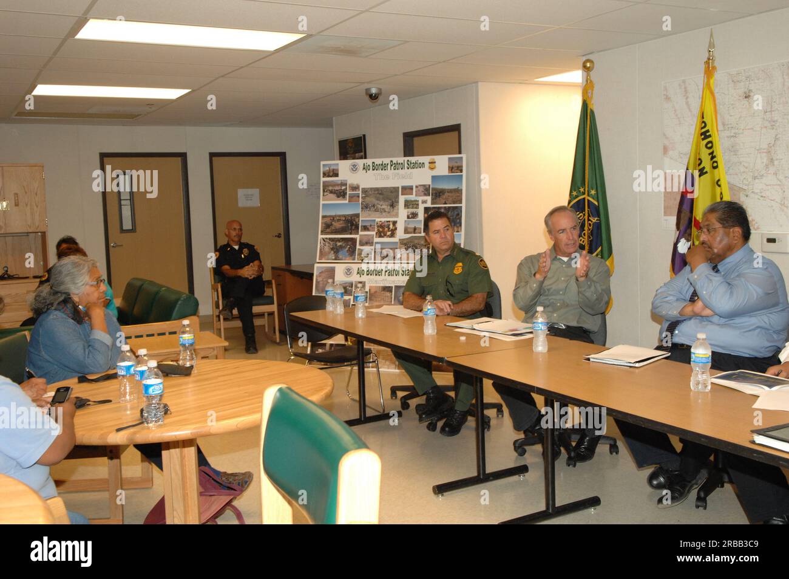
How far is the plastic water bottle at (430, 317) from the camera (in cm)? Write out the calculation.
Edges: (428, 295), (430, 335)
Real size ≈ 22.9 cm
Apparent size = √((430 − 428)² + (335 − 295)²) = 40 px
Focal length ≈ 720 px
Distance from the camera = focal length × real size / apparent size = 720 × 22.9 / 40 = 412.2 cm
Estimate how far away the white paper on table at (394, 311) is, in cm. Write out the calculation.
Edges: (368, 311), (421, 315)
Real size ≈ 36.3 cm
Apparent size = √((421 − 368)² + (315 − 311)²) = 53 px
Distance from the camera = focal length × real size / apparent size = 720 × 36.3 / 53 = 493.1 cm
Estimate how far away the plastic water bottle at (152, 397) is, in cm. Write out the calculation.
Edges: (154, 360), (154, 426)
Real size ≈ 23.6 cm
Apparent size = 426 − 360 = 66 px
Distance from the camera = focal length × real size / apparent size = 720 × 23.6 / 66 = 257.5 cm
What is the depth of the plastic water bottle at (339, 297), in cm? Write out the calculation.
Edges: (338, 284), (339, 314)
Real size ≈ 21.3 cm
Apparent size = √((339 − 338)² + (314 − 284)²) = 30 px
Distance from the camera = focal length × real size / apparent size = 720 × 21.3 / 30 = 511.2 cm
